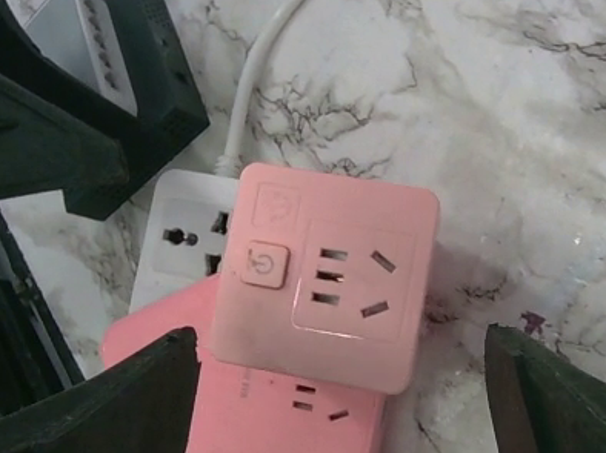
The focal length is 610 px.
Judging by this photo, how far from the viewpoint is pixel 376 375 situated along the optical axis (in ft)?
0.534

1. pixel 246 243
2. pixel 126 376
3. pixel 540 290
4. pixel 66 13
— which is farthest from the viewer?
pixel 66 13

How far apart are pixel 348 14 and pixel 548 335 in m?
0.183

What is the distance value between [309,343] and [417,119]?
0.136 m

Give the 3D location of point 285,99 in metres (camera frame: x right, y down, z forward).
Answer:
(-0.008, -0.065, 0.316)

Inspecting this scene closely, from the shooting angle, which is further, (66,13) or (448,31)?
(66,13)

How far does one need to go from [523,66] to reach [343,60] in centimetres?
9.1

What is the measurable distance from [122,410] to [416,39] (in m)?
0.222

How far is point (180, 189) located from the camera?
28.6 centimetres

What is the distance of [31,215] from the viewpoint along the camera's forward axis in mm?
437

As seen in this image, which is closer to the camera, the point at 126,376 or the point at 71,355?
the point at 126,376

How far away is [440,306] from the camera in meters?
0.241

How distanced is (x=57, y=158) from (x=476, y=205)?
6.12 inches

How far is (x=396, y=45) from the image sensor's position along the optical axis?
0.282 metres

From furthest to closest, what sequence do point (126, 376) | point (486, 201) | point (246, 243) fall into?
point (486, 201) → point (246, 243) → point (126, 376)

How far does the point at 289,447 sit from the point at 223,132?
18.1 cm

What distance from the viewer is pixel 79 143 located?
215mm

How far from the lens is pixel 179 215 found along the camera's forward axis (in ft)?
0.932

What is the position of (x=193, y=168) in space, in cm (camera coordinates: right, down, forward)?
(-6.0, -3.2, 34.8)

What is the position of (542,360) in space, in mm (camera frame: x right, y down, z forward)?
(46, 26, 111)

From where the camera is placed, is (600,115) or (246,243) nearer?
(246,243)

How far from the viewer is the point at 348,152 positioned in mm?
285

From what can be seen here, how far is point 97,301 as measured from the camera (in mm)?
375
